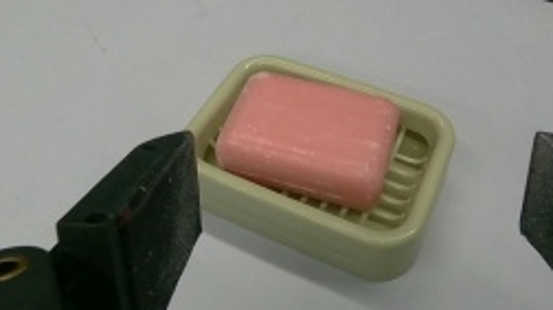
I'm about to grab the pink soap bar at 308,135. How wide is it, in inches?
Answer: Best guess: 2.1 inches.
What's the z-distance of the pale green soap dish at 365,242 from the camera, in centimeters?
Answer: I'd say 19.7 centimeters.
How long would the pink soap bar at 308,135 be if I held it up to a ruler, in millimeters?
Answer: around 75 millimeters
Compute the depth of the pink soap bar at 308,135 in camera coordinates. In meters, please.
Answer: Close to 0.212 meters.
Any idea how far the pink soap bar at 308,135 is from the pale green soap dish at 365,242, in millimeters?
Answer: roughly 53 millimeters
